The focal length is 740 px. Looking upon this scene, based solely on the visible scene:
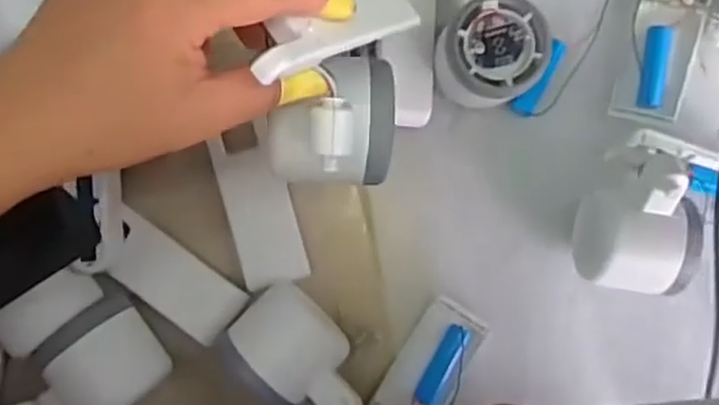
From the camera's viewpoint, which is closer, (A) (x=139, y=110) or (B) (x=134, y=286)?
(A) (x=139, y=110)

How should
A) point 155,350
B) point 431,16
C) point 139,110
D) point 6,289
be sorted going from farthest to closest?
point 431,16
point 155,350
point 6,289
point 139,110

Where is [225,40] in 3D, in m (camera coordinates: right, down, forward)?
(-0.048, -0.058, 0.259)

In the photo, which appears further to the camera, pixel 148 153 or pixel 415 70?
pixel 415 70

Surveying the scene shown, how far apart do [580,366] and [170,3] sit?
0.334m

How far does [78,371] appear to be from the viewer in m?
0.384

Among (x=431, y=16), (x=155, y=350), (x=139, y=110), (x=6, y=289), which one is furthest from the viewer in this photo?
(x=431, y=16)

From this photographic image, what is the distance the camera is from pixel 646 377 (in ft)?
1.511

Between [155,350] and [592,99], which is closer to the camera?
[155,350]

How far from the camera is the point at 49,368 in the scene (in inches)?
15.15

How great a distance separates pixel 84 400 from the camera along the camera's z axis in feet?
1.258

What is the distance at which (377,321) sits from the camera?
44.7cm

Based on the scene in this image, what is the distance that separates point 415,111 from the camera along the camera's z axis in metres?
0.449

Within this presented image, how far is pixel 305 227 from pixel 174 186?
8.1 centimetres

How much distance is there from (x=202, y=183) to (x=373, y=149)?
0.476ft

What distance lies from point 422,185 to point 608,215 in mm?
108

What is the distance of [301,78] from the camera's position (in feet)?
0.916

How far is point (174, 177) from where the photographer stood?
429mm

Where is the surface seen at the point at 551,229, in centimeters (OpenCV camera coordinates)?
(11.8, 1.6, 45.9)

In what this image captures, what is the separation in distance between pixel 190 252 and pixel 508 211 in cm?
19.6

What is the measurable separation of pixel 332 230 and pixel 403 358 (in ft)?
0.283

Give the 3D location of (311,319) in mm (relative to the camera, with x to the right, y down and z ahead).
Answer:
(-27, 65, 414)

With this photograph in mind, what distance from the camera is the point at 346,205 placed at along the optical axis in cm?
44.5
